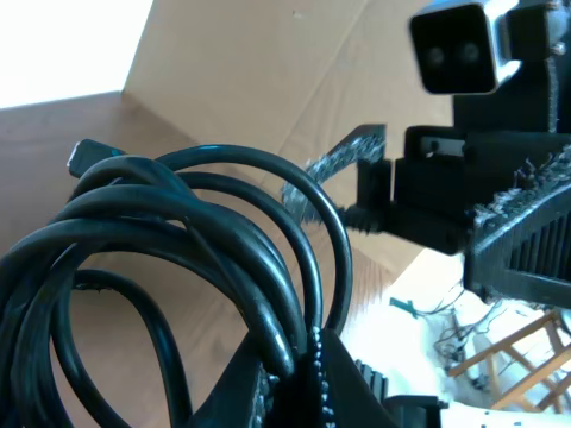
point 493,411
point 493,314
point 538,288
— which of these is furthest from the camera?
point 493,314

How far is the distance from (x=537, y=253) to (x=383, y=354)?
208.4 cm

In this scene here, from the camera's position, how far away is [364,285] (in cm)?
83.2

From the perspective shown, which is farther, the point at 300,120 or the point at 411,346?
the point at 411,346

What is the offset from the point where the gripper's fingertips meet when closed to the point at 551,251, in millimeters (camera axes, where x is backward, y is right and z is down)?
(-41, 95, -20)

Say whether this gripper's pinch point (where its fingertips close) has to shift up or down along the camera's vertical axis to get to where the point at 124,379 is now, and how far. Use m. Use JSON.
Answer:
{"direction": "down", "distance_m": 0.152}

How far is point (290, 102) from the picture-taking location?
0.856m

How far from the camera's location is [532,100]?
0.174m

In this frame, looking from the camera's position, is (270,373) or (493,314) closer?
(270,373)

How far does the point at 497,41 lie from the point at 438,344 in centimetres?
254.6

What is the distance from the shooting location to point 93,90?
2.829 ft

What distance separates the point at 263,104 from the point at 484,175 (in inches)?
29.30

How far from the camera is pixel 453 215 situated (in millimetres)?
204

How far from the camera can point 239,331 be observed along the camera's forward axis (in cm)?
56.8

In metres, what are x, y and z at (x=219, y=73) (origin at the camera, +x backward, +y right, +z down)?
(-0.877, -0.149, -0.319)

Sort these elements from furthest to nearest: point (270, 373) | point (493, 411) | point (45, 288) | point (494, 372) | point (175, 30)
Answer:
point (494, 372) > point (175, 30) > point (493, 411) > point (45, 288) > point (270, 373)

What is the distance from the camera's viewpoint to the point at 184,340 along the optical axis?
0.510 metres

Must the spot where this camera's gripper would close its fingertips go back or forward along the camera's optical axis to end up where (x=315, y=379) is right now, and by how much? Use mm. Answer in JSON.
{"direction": "back", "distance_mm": 24}

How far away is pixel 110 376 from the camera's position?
42.7 centimetres

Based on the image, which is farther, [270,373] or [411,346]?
[411,346]

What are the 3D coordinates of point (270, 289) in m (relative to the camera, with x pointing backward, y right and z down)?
(-0.083, -0.003, 0.016)

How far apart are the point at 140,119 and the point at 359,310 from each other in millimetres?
644

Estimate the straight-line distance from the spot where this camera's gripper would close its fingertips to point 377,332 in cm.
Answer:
68.4

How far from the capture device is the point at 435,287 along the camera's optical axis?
2945mm

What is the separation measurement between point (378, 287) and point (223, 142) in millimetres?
498

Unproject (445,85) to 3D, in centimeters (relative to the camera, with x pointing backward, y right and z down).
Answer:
(-18.2, 7.7, -6.2)

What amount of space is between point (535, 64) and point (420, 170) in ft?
0.246
